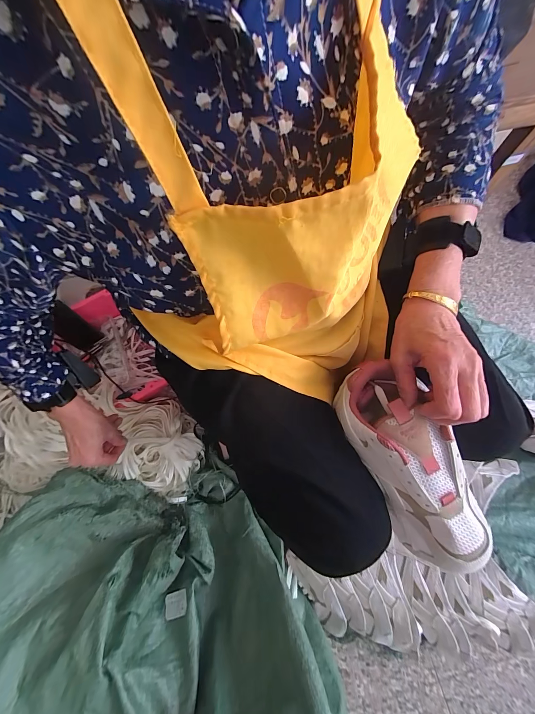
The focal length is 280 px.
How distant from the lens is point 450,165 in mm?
279

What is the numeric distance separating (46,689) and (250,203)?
0.767 m

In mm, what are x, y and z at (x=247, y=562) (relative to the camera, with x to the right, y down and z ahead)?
(-43, 437, 597)

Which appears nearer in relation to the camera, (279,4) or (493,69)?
(279,4)

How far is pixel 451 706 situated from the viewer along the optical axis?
0.584 metres

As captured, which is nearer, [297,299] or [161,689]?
[297,299]

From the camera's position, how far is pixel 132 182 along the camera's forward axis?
7.08 inches

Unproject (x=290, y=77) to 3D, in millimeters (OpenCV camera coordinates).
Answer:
(12, -153, 154)

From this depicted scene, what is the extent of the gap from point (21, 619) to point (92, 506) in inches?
7.40

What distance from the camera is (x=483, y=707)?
22.83 inches

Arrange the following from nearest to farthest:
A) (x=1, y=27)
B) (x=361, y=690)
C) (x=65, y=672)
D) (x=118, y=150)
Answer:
(x=1, y=27)
(x=118, y=150)
(x=65, y=672)
(x=361, y=690)

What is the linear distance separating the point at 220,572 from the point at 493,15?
0.879m

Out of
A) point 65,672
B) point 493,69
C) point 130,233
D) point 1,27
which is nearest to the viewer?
point 1,27

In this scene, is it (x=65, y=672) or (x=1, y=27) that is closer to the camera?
(x=1, y=27)

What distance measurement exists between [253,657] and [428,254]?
71.7 centimetres

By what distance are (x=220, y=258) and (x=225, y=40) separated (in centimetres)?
10.1

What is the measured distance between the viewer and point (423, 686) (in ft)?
1.944

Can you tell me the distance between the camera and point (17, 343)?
1.092 feet

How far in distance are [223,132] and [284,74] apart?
0.042m

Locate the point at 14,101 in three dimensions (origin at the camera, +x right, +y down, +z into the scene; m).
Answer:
(-0.122, -0.124, 0.136)

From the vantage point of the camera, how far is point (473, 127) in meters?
0.273

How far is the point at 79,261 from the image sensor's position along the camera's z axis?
8.67 inches

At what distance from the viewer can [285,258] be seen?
18.7 cm
